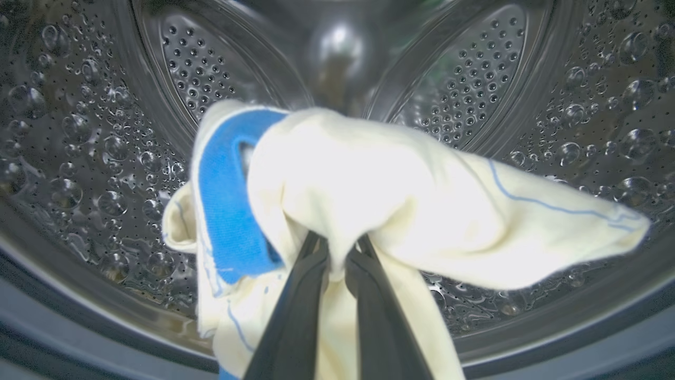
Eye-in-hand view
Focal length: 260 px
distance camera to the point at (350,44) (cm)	28.7
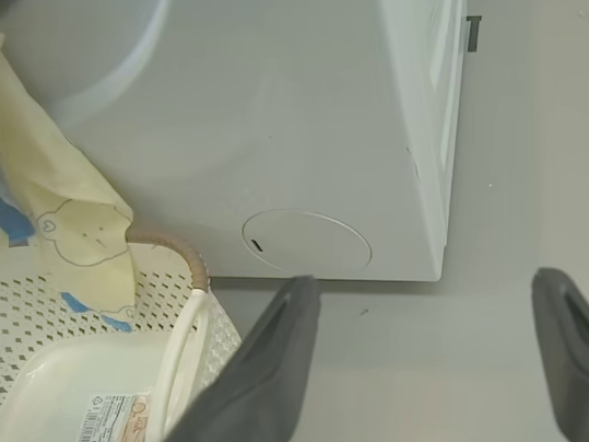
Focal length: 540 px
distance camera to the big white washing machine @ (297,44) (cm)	29.2
